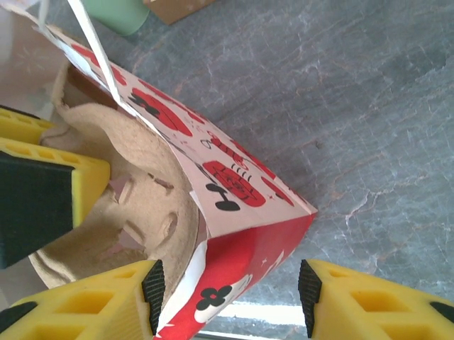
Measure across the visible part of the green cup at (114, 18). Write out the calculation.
Actual size ≈ 8.7 cm
Edge pixels: (93, 18), (146, 18)
Apparent size = 146 − 93 = 53 px
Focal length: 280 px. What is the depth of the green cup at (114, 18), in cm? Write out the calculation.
Depth = focal length × actual size / apparent size = 280 × 8.7 / 53 = 46.0 cm
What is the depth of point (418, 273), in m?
0.28
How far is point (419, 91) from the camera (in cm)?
29.5
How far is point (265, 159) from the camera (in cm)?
36.3
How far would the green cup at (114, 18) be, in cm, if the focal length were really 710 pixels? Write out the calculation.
Depth = focal length × actual size / apparent size = 710 × 8.7 / 53 = 116.5 cm
